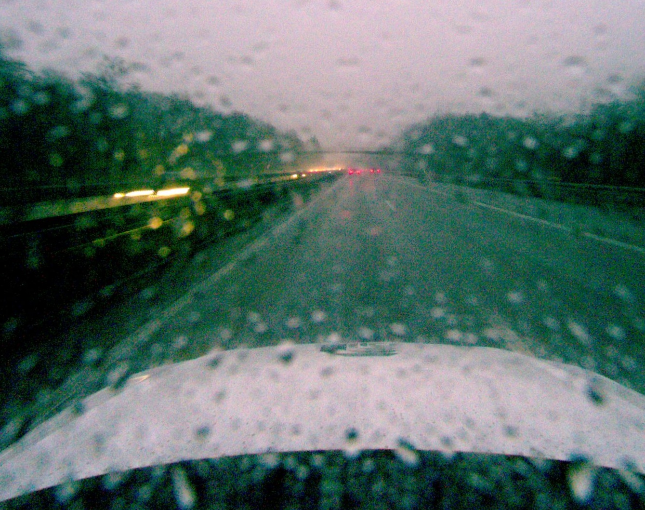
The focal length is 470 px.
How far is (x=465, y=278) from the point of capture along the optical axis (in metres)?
6.49

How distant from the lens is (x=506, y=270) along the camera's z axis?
22.9 ft

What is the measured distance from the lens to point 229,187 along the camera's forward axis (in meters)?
16.0

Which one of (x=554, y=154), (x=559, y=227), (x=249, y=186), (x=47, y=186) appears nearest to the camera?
(x=47, y=186)

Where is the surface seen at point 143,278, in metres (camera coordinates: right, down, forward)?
(-2.50, 0.28, 6.90)

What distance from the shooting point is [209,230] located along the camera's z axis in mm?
10639

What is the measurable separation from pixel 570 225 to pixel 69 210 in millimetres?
10783

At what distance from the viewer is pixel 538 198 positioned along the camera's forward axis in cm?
2241

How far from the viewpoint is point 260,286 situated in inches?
248

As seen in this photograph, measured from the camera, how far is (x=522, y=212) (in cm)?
1460

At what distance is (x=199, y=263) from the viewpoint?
319 inches

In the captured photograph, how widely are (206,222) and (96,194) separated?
453 centimetres

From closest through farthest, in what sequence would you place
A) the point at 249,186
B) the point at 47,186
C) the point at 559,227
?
the point at 47,186
the point at 559,227
the point at 249,186

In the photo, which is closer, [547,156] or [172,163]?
[172,163]

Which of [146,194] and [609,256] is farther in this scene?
[146,194]

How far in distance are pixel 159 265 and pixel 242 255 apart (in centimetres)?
166

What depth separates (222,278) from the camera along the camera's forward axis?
23.3 ft

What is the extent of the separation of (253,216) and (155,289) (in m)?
7.19

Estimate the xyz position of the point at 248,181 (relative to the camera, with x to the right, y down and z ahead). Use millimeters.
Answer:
(-2961, -2931, 18741)

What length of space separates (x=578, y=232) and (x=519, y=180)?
42.7 feet

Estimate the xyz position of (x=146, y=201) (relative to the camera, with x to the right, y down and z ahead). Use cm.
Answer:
(-704, -219, 1916)

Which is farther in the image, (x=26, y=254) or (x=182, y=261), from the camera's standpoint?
(x=182, y=261)

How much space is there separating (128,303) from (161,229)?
5618mm
